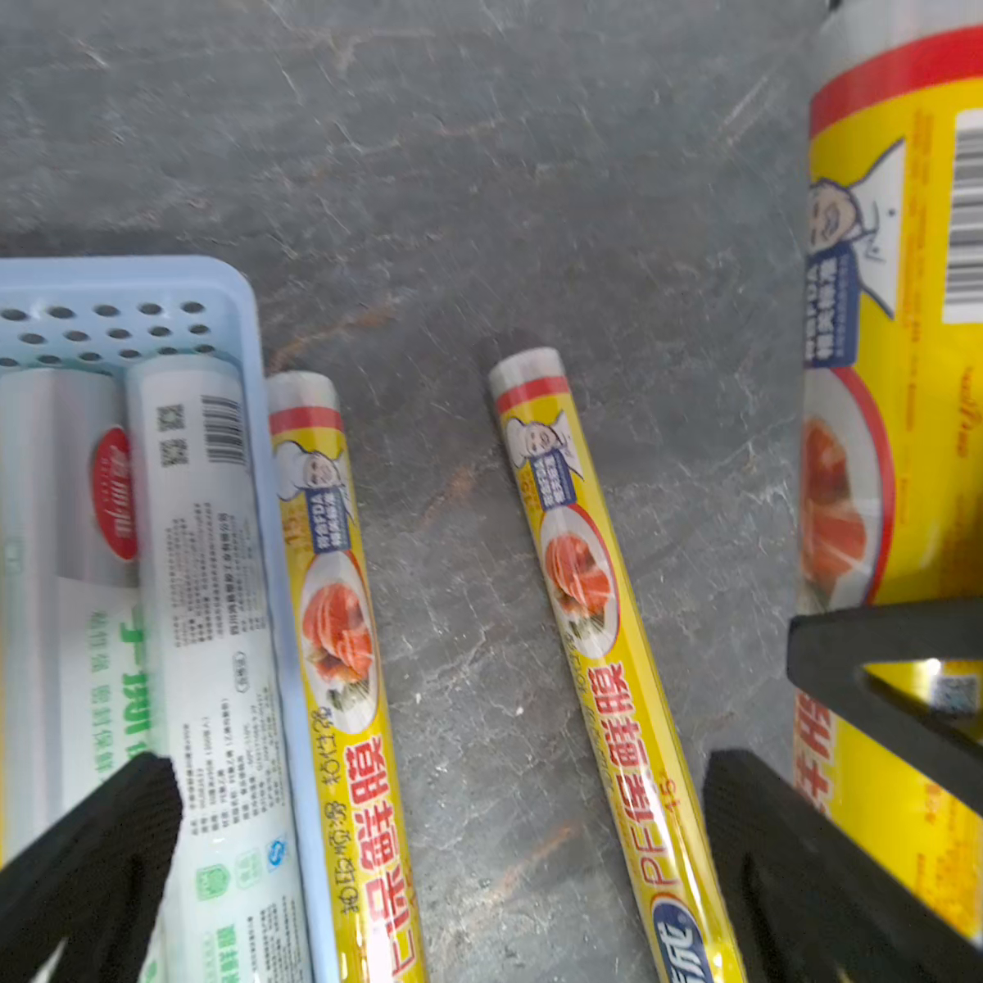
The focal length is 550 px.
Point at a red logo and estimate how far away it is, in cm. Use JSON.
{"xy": [111, 455], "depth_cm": 22.0}
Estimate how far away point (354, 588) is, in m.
0.23
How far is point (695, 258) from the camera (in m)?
0.38
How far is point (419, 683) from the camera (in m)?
0.27
